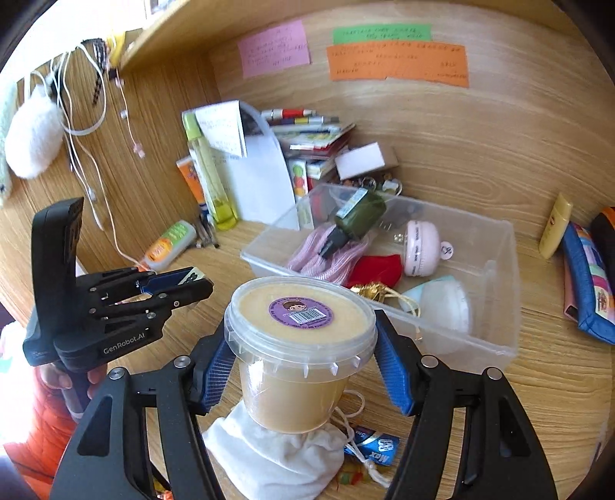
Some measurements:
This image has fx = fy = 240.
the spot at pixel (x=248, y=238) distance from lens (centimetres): 38.2
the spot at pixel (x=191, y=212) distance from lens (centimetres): 44.6
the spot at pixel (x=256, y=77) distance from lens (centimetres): 34.5
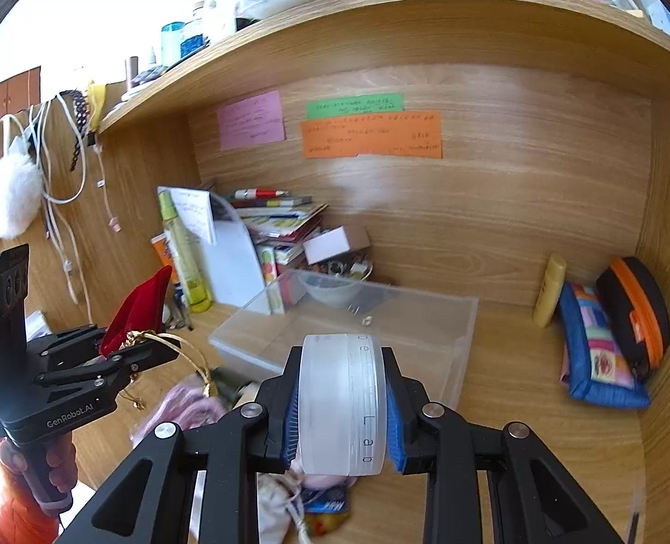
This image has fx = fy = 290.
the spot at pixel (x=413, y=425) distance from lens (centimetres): 6.8
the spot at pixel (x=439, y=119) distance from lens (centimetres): 31.1
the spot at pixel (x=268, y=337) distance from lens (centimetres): 37.5
